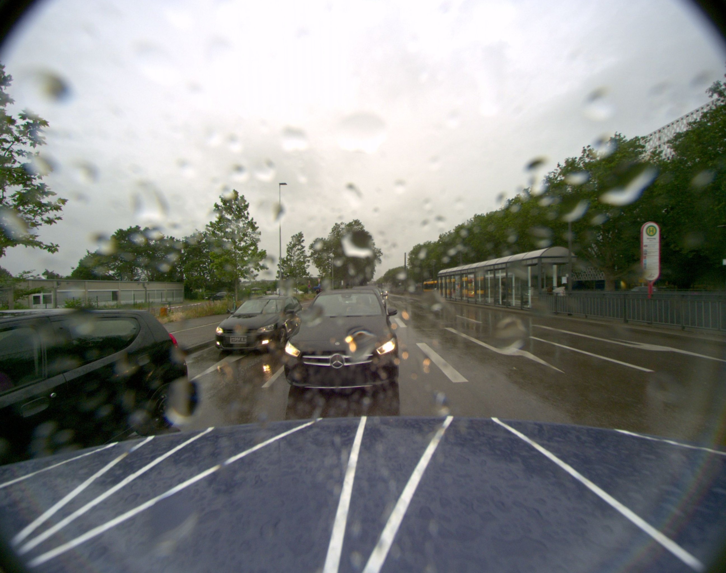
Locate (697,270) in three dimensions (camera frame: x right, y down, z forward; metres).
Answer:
(47.82, -2.73, 36.59)

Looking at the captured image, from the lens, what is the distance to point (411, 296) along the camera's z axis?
4007cm

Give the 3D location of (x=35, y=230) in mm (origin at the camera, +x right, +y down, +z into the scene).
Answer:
(-9602, -1720, 7433)

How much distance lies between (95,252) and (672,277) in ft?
360

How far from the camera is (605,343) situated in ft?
28.8

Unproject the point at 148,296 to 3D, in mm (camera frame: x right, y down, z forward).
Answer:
(-39282, 1255, 46443)

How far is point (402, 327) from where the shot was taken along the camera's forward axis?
10247 millimetres

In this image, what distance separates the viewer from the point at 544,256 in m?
12.1

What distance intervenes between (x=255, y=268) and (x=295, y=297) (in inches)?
387

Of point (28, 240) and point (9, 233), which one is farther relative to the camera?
point (28, 240)

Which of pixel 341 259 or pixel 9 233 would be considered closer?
pixel 9 233

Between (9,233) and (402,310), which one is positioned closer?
(9,233)

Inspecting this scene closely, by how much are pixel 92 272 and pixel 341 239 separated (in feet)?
183

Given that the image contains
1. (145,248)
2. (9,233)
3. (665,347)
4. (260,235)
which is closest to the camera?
(665,347)

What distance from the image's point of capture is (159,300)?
4896cm

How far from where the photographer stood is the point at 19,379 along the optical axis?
1749 mm

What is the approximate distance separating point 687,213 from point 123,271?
87.1 meters

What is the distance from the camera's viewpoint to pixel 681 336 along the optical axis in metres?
6.64

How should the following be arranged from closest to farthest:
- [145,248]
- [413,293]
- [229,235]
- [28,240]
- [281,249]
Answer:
[28,240] < [229,235] < [281,249] < [413,293] < [145,248]

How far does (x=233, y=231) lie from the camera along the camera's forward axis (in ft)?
58.3

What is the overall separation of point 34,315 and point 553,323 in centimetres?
2924

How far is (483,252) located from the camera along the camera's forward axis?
6047cm

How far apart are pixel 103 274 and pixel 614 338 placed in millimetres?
89887
